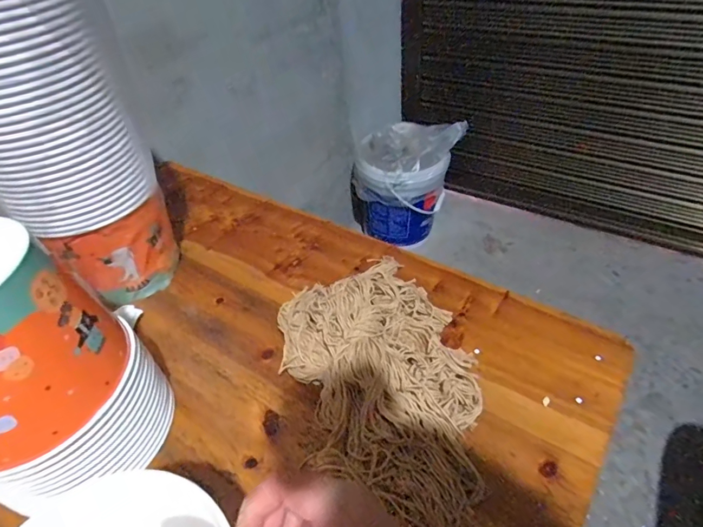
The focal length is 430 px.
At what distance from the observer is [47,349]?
1.025 ft

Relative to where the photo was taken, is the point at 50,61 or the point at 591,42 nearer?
the point at 50,61

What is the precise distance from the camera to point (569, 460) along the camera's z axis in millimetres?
389

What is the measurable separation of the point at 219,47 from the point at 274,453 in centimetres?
93.0

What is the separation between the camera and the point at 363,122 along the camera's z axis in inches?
60.04

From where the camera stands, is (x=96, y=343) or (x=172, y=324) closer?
(x=96, y=343)

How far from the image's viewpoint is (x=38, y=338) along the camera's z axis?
1.005ft

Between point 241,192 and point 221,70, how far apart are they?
0.45m

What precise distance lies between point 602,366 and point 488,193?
1.38 meters

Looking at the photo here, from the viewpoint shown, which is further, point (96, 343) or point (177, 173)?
point (177, 173)

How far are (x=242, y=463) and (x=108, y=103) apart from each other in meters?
0.40

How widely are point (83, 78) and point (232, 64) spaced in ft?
2.19

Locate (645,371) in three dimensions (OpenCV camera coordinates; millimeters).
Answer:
(803, 295, 1170)

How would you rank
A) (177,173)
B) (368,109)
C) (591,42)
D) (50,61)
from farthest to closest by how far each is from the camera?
(368,109) > (591,42) > (177,173) > (50,61)

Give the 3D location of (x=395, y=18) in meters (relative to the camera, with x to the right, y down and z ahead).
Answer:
(0.156, -0.864, 1.514)

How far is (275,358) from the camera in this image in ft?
1.63

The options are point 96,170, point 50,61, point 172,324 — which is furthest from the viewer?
point 172,324

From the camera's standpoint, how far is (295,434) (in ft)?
1.41

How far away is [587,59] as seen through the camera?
124.6 cm

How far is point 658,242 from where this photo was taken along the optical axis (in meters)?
1.50

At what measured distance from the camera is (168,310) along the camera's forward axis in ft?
1.87

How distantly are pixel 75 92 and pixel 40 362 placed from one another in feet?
0.90

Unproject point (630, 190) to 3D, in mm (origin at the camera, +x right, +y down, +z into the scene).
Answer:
(906, -237, 1396)
